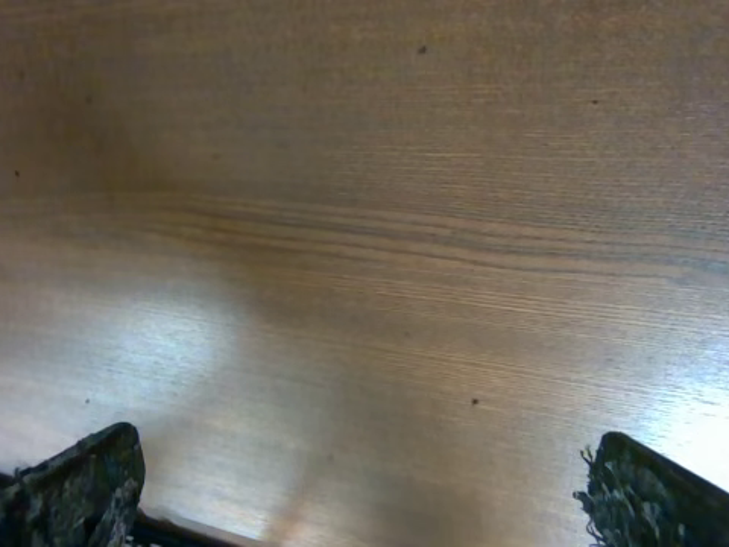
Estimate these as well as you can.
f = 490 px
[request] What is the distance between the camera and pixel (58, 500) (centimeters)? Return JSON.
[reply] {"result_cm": 7.1}
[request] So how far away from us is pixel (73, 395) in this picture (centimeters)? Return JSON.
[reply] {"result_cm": 51.1}
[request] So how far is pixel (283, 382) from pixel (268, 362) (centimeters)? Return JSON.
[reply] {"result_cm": 2.0}
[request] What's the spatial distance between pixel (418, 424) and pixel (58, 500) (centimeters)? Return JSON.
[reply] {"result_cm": 32.1}
